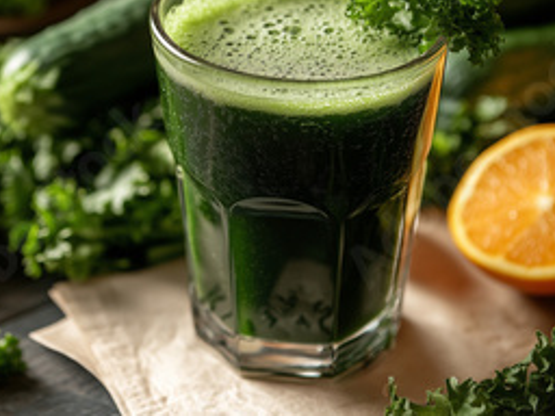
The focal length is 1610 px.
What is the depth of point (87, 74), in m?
0.604
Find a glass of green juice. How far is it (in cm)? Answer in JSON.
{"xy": [291, 161], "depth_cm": 45.8}
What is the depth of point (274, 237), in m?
0.482
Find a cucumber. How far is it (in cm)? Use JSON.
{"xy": [124, 40], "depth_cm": 61.3}
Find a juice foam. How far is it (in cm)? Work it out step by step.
Location: (287, 44)
Edges: (165, 16), (419, 83)
Span in the image = sqrt((419 - 165)^2 + (83 - 16)^2) = 263 px
True span ≈ 7.7 cm
Depth = focal length * true span / span in the image = 1610 * 7.7 / 263 = 47.1 cm
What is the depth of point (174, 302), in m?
0.538
